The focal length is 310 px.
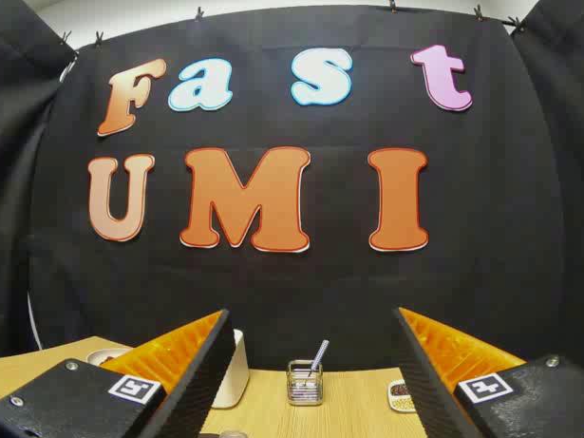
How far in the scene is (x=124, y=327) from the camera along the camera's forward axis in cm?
73.6

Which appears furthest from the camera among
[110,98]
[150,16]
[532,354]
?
[150,16]

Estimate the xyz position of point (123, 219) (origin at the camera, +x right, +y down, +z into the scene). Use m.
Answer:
(-0.455, 0.011, 0.758)

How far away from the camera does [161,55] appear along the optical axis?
838 millimetres

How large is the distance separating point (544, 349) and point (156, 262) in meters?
1.134

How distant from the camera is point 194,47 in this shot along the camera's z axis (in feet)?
2.723

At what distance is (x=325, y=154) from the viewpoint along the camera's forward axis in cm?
72.0

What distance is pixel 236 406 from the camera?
50.5 centimetres

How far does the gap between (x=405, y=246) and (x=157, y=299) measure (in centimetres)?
63.4

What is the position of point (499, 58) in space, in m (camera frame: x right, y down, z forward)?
(0.695, -0.600, 0.734)

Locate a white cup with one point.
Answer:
[232, 371]

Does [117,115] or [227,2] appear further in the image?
[227,2]

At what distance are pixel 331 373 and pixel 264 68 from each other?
0.934 meters

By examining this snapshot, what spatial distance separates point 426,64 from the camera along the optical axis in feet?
2.452

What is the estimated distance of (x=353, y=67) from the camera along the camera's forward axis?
0.756 meters

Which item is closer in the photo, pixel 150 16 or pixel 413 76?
pixel 413 76

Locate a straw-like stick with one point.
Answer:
(319, 354)

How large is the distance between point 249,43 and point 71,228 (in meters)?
0.847

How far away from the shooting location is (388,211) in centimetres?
69.5
